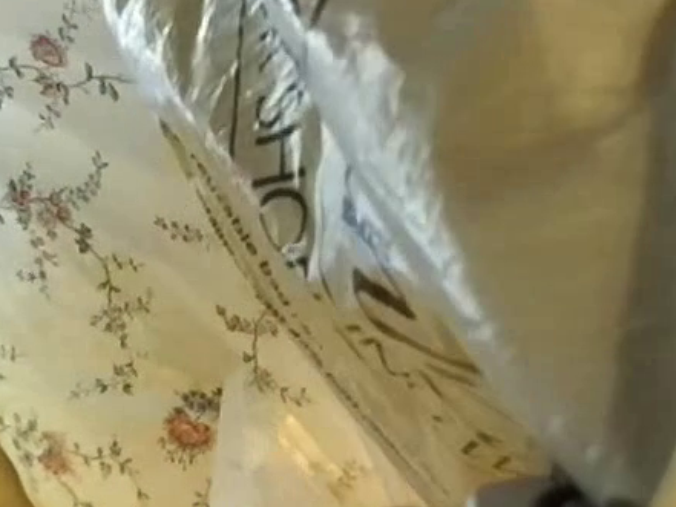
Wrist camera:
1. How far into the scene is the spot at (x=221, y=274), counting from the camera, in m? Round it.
0.78 m.
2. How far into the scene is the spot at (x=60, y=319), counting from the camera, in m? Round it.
0.82 m.
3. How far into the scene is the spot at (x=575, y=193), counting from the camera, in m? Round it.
0.13 m.
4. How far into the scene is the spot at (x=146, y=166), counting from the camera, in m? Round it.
0.76 m.
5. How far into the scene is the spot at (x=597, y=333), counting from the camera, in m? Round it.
0.12 m.
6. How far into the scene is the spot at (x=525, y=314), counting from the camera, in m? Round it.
0.13 m.
